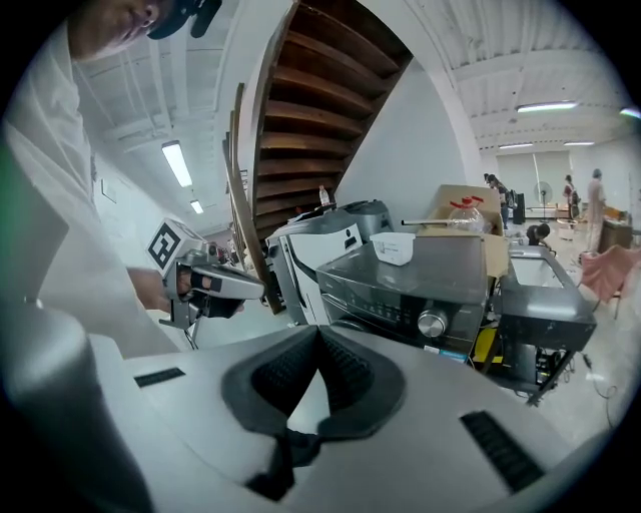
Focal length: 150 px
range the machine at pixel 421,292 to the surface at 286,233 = 863 millimetres.
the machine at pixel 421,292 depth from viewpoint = 310 millimetres.
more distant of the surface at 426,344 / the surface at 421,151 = The surface at 421,151.
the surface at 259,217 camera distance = 1871 millimetres.
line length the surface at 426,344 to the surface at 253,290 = 415 millimetres.
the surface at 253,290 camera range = 196 millimetres.
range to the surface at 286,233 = 1000 millimetres.
